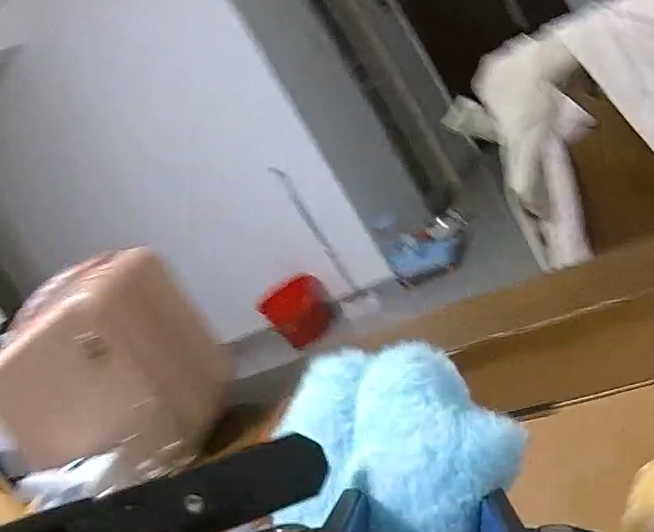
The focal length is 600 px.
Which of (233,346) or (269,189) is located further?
(233,346)

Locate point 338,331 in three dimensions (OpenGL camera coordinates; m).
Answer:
(0.055, -0.324, -2.958)

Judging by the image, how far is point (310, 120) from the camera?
9.418 ft

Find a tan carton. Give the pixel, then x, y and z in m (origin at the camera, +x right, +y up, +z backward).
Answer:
(100, 354), at (-0.248, -0.087, -0.611)

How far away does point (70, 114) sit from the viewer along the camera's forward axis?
3.23 meters

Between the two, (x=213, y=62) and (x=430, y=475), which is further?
(x=213, y=62)

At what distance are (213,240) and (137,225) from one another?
20.74 inches

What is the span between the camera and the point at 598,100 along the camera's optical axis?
36.66 inches

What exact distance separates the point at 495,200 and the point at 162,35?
6.873 ft

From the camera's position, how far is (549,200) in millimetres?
1005

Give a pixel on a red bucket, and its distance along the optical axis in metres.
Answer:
(297, 306), 3.062 metres

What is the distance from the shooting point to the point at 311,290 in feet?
10.14

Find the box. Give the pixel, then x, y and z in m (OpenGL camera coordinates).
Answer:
(622, 427), at (0.179, -0.095, -0.322)

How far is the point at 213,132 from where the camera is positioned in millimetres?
2960

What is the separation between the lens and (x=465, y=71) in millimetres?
4463

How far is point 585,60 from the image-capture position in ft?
3.00

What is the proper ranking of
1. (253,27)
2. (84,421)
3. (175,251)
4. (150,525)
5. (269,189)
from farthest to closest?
1. (175,251)
2. (269,189)
3. (253,27)
4. (84,421)
5. (150,525)

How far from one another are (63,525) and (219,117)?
9.701 feet

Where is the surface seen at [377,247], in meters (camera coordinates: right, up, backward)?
(0.248, 0.094, -2.958)

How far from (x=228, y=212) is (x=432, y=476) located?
3.08 metres
